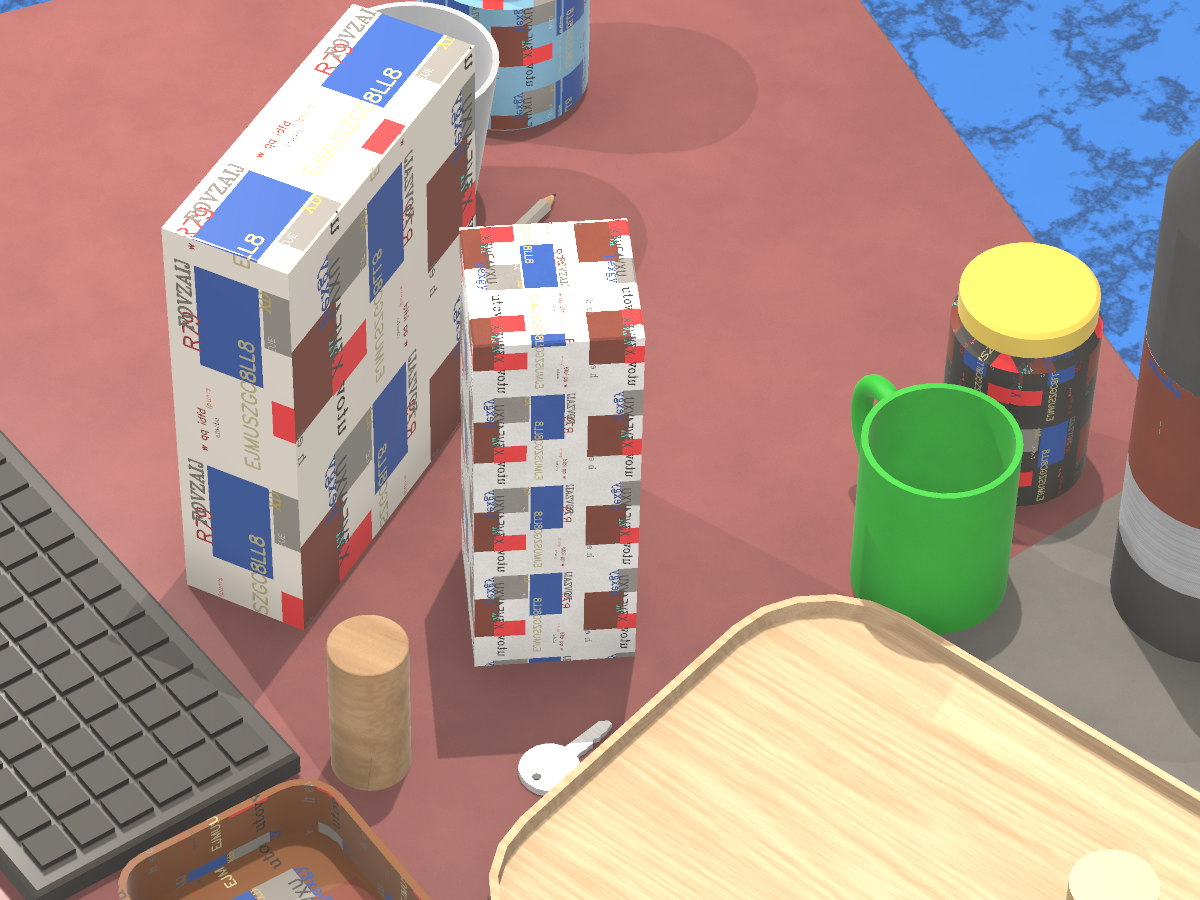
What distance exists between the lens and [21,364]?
2072 mm

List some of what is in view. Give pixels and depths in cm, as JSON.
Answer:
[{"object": "key", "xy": [557, 759], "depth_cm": 190.5}, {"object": "box", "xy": [550, 439], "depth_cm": 185.0}]

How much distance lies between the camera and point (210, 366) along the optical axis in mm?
1868

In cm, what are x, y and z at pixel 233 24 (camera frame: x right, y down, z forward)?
(-18.3, -21.2, 224.4)

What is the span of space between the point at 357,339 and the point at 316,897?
236 mm

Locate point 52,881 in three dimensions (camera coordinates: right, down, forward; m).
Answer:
(-0.224, 0.177, 1.841)

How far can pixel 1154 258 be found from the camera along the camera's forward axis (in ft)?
10.02

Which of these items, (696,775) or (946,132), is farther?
(946,132)

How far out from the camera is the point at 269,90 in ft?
7.25

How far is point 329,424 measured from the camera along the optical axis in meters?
1.90

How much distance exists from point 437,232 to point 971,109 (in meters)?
1.27

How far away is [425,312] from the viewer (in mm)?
1961

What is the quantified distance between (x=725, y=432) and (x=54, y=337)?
1.034 feet

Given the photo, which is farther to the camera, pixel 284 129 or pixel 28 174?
pixel 28 174

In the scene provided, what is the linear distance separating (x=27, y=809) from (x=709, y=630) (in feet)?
1.02

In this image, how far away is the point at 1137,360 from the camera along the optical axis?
2.98 m

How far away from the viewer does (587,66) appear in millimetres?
2200
